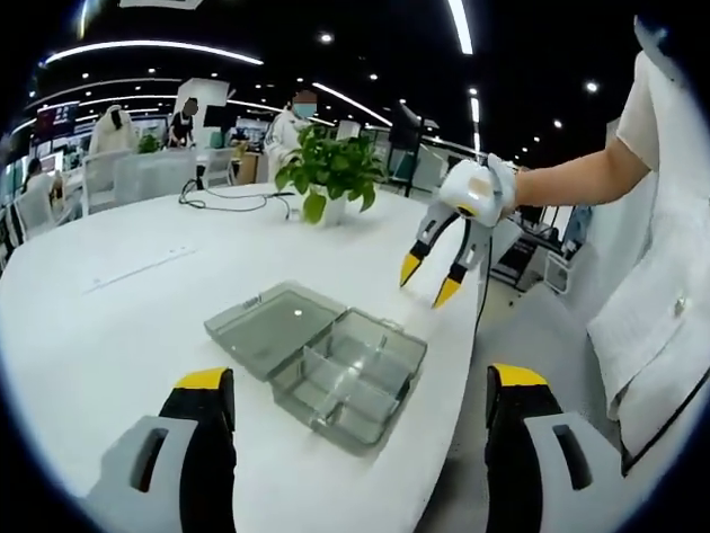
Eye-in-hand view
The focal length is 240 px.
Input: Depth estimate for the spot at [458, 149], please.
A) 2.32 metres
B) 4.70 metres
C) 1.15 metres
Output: B)
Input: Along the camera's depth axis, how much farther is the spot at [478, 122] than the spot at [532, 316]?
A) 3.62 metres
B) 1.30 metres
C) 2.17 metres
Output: A)
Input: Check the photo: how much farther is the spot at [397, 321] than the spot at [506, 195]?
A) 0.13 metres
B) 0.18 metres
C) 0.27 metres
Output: B)
